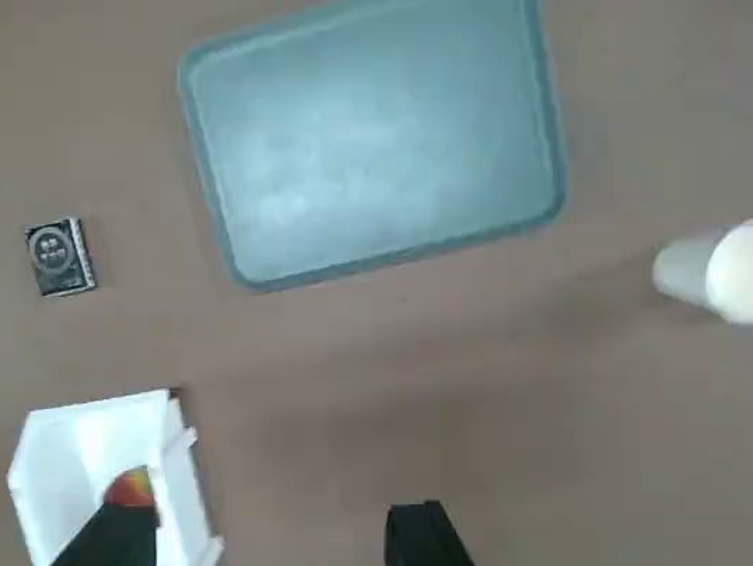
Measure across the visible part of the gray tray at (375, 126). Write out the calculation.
True span: about 35.5 cm
Edge pixels: (199, 171), (550, 88)
Apparent span = sqrt((550 - 199)^2 + (171 - 88)^2) = 361 px
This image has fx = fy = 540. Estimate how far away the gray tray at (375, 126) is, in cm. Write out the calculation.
Distance from the camera = focal length * true span / apparent span = 540 * 35.5 / 361 = 53.1 cm
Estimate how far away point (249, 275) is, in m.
0.574
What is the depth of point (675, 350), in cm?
55.1
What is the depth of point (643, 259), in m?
0.538
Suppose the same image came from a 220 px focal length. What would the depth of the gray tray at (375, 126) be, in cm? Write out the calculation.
Distance from the camera = focal length * true span / apparent span = 220 * 35.5 / 361 = 21.6 cm
